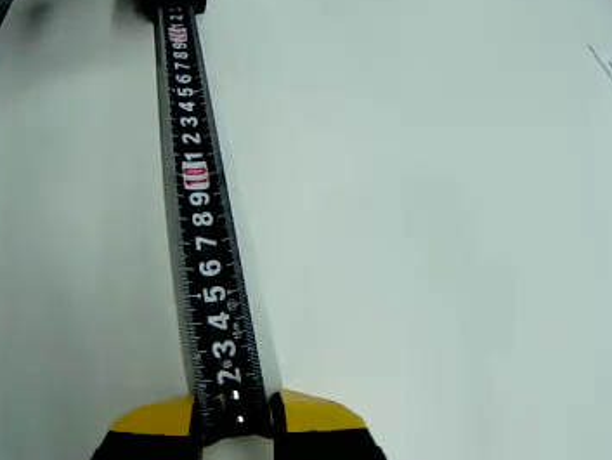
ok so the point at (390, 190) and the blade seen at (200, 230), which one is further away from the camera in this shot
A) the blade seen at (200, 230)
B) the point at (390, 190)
B

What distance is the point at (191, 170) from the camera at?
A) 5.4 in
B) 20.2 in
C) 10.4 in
A

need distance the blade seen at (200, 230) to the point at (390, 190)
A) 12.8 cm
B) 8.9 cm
B

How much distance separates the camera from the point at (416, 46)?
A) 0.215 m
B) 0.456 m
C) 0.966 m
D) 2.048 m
A

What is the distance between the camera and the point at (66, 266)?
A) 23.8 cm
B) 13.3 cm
B

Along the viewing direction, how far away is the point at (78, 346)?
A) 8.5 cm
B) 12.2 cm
B

